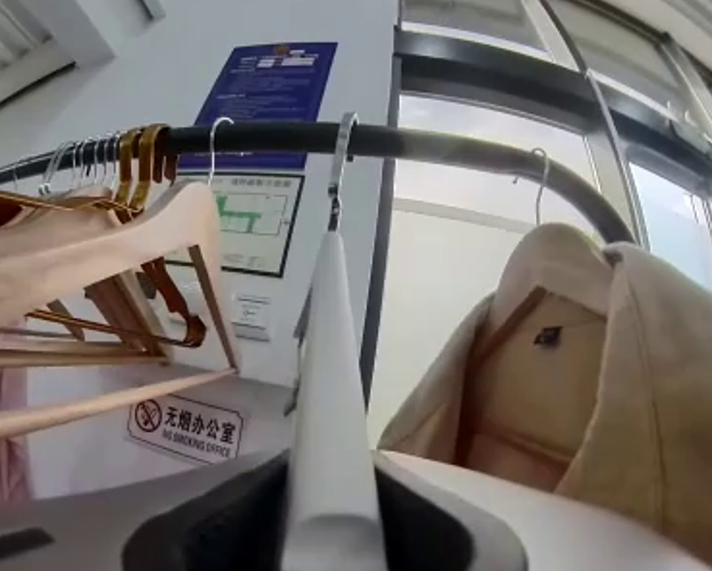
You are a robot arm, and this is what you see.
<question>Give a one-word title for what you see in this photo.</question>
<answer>Hangers</answer>
<question>please estimate depth for point (469, 97)
Answer in a sentence.</question>
<answer>It's 1.143 m away.</answer>
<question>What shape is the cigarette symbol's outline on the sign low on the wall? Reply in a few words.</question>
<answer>A circle with a slash</answer>
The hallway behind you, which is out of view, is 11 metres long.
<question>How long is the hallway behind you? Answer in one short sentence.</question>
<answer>The hallway is 11 metres long.</answer>
<question>What is the direct line distance between point (469, 97) and point (236, 93)? Tell me briefly.</question>
<answer>About 1.000 m.</answer>
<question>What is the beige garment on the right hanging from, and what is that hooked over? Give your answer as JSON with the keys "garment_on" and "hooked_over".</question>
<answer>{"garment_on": "hanger", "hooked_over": "dark rail"}</answer>
